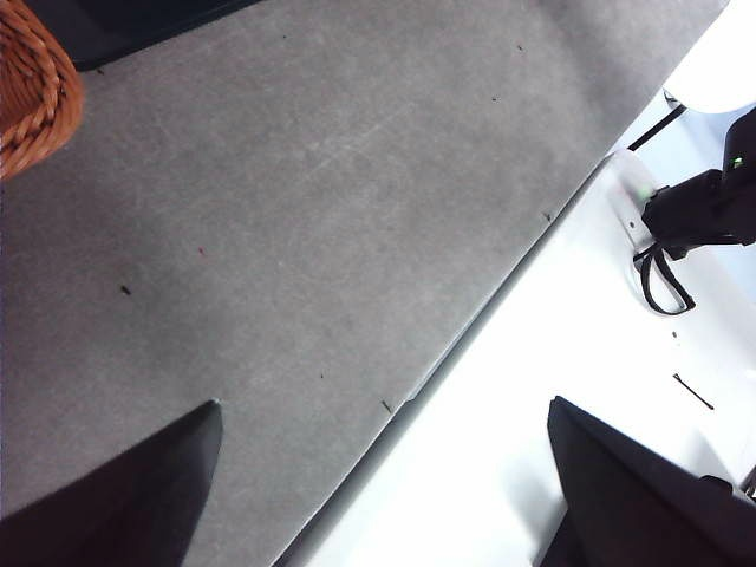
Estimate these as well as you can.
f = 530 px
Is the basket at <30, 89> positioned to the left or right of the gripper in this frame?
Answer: Hmm, left.
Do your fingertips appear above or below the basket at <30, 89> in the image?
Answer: The fingertips appear below the basket at <30, 89> in the image.
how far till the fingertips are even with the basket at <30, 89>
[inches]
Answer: Estimated 5.1in.
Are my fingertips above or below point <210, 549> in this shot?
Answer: In the shot, the fingertips are above point <210, 549>.
